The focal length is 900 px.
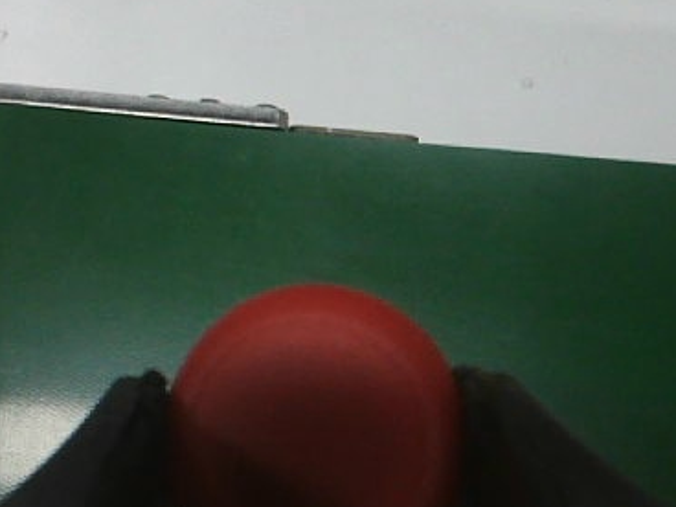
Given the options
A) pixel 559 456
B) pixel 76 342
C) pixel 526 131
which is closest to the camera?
pixel 559 456

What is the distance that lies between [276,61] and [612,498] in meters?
0.24

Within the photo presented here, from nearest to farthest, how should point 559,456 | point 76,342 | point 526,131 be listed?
point 559,456 → point 76,342 → point 526,131

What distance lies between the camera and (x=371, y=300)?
11.8cm

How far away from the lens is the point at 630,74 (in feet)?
1.02

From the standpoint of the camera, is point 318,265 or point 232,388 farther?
point 318,265

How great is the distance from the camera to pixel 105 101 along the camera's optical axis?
0.23 meters

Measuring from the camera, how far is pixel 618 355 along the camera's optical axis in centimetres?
21.9

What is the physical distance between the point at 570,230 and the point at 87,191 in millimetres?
120

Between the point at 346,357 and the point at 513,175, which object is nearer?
the point at 346,357

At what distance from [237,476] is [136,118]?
0.14 metres

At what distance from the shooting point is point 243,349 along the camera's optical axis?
11.0cm

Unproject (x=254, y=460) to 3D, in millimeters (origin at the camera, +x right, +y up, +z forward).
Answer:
(-10, -24, 107)

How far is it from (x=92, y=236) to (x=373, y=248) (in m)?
0.07

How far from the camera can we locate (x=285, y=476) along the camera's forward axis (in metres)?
0.11

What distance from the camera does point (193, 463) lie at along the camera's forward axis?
10.7cm

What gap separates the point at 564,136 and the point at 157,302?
6.12 inches

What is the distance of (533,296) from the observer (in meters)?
0.22

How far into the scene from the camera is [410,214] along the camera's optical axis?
225 mm

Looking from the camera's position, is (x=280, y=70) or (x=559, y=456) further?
(x=280, y=70)

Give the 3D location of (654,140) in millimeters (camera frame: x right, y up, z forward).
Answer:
(105, 38, 305)

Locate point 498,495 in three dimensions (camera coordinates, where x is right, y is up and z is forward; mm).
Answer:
(16, -24, 93)

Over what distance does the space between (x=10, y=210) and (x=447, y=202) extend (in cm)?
10.8
